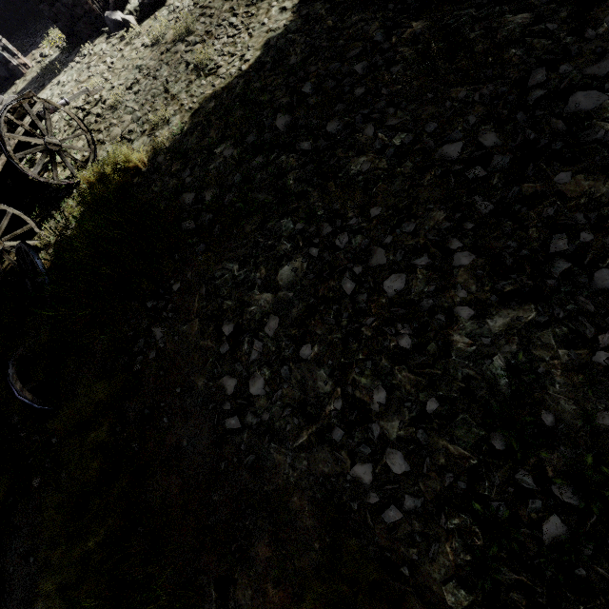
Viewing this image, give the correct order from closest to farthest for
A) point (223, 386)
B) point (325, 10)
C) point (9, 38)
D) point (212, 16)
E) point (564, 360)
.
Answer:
point (564, 360)
point (223, 386)
point (325, 10)
point (212, 16)
point (9, 38)

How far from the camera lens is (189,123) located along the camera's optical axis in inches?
183

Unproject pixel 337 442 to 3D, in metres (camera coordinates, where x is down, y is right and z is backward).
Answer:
(1.05, 0.25, -2.31)

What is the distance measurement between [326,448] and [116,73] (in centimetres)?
805

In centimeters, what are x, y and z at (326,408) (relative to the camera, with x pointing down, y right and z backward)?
(83, 18, -243)

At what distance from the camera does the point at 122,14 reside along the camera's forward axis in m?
6.88

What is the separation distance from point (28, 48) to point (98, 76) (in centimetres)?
475

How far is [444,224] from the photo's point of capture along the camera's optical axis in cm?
259

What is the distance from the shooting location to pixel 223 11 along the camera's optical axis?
18.4 feet

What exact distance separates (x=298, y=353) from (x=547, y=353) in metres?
1.80

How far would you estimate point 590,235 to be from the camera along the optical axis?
2.18 m

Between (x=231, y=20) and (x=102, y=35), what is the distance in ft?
14.1

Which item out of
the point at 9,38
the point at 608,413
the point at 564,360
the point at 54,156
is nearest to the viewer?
the point at 608,413

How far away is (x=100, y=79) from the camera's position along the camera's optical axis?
6.15 meters

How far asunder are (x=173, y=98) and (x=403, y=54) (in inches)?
146

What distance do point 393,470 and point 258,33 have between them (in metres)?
6.31

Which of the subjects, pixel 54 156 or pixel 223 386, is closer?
pixel 223 386

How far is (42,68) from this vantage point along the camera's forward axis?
7766mm

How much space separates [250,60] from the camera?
4680mm

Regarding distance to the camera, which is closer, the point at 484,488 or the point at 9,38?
the point at 484,488

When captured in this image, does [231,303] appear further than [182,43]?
No

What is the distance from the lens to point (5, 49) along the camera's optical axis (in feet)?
25.2

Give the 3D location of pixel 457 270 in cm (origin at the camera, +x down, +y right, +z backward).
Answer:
(-27, 122, -244)
